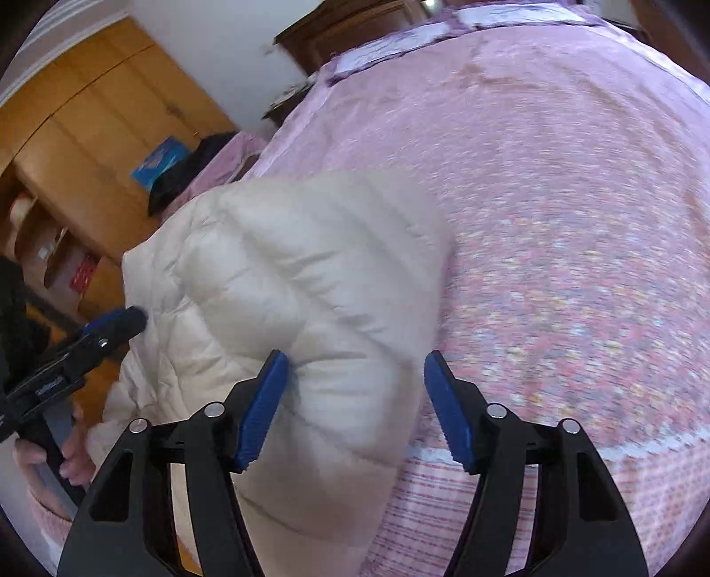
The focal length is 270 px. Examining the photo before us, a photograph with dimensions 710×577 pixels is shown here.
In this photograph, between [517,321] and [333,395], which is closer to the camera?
[333,395]

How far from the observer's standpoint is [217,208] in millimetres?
136

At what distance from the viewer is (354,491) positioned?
99 mm

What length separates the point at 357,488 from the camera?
10.0 centimetres

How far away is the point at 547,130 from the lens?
0.220 m

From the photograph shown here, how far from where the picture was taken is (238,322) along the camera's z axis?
0.378 feet

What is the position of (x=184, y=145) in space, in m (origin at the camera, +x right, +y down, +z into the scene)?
(-1.298, -1.127, 1.600)

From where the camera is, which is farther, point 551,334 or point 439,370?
point 551,334

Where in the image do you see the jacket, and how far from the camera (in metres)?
[288,288], 0.121 metres

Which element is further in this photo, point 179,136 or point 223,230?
point 179,136

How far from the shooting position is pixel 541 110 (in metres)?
0.243

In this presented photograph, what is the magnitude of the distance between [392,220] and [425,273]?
0.038 meters

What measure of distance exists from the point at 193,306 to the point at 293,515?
0.113m

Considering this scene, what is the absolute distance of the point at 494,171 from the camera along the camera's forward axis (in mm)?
232

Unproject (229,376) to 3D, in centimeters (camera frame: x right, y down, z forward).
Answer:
(-5.6, 3.8, 11.1)

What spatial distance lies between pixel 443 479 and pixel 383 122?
0.526 m

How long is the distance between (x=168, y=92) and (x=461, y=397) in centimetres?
256.8

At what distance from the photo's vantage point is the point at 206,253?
12.1 cm
